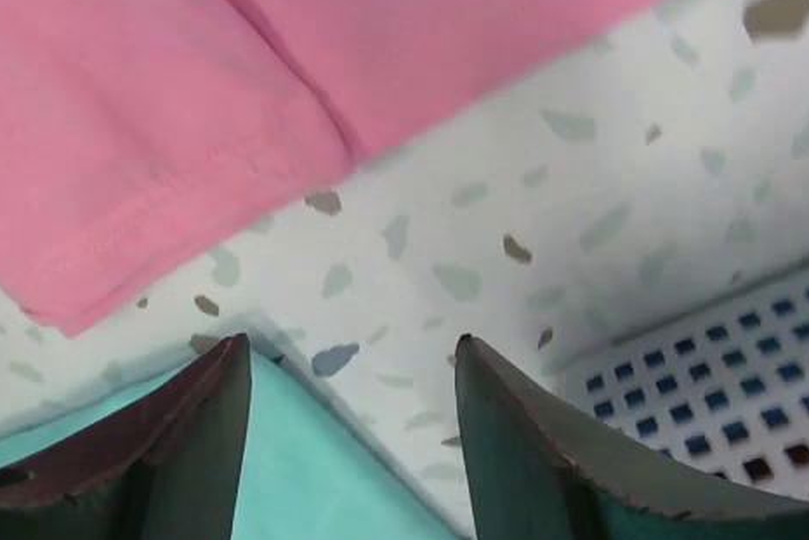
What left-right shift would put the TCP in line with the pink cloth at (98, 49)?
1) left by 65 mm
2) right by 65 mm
1
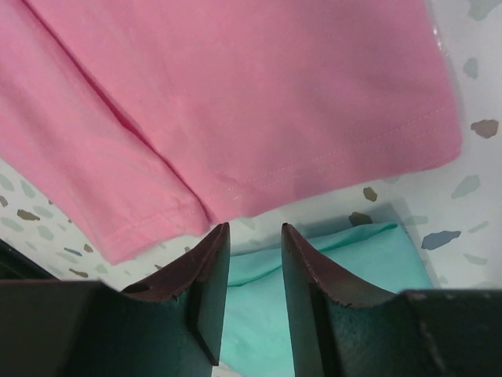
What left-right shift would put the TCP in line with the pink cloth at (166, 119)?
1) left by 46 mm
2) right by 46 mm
1
